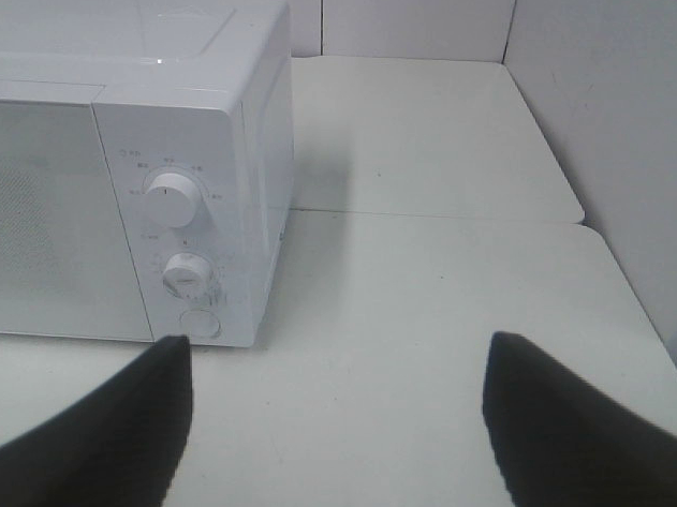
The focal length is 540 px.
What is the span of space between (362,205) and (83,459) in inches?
25.48

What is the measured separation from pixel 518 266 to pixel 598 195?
17.2 centimetres

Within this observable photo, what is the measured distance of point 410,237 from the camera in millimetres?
657

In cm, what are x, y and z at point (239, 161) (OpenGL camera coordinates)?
(-7.2, 6.7, -38.7)

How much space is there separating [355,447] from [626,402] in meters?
0.245

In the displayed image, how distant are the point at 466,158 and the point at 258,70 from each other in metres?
0.464

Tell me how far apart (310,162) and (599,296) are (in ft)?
1.390

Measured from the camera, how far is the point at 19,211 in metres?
0.413

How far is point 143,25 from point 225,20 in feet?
0.239

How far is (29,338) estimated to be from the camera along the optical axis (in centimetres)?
52.5

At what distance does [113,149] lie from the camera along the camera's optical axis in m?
0.372

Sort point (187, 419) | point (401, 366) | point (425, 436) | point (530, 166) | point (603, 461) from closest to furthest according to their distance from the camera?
1. point (603, 461)
2. point (187, 419)
3. point (425, 436)
4. point (401, 366)
5. point (530, 166)

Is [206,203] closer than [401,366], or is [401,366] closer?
[206,203]

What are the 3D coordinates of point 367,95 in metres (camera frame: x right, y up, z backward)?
(0.054, 0.292, -0.984)

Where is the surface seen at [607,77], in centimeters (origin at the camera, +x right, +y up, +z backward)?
(34.1, 22.3, -67.7)

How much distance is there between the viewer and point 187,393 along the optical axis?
117mm

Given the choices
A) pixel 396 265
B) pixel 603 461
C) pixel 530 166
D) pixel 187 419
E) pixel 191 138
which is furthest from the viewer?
pixel 530 166

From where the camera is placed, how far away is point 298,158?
0.802 meters

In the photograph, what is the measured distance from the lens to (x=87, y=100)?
1.160 ft

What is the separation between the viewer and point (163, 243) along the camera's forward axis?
424 mm

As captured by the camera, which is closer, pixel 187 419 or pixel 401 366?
pixel 187 419

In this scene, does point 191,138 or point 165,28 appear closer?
point 191,138

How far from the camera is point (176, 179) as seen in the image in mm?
378
